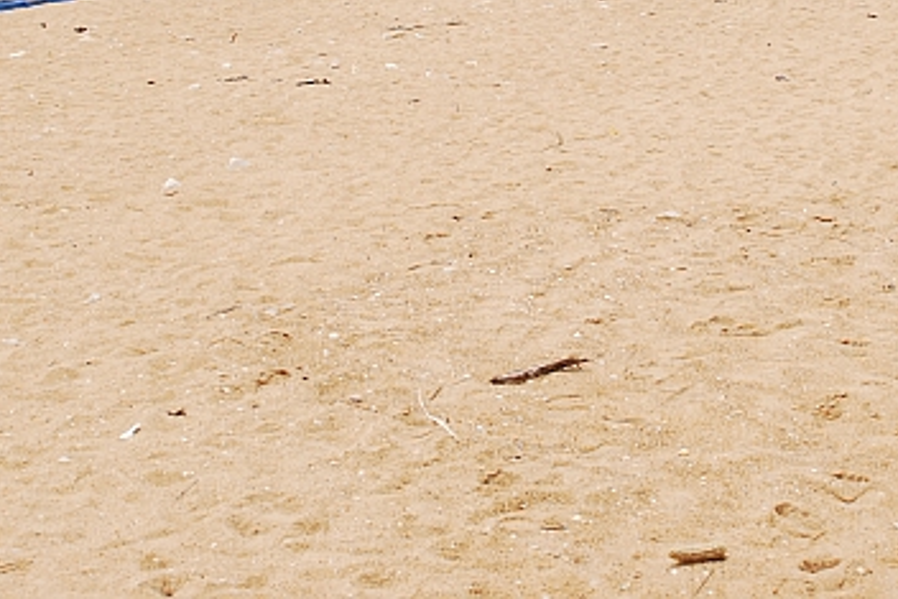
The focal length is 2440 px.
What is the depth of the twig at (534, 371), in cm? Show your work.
Endpoints: (491, 384), (587, 358)
Real size: about 28.8 cm
Size in pixels = sqrt((587 - 491)^2 + (384 - 358)^2) = 99 px
Depth = focal length * real size / size in pixels = 2440 * 28.8 / 99 = 709.8 cm
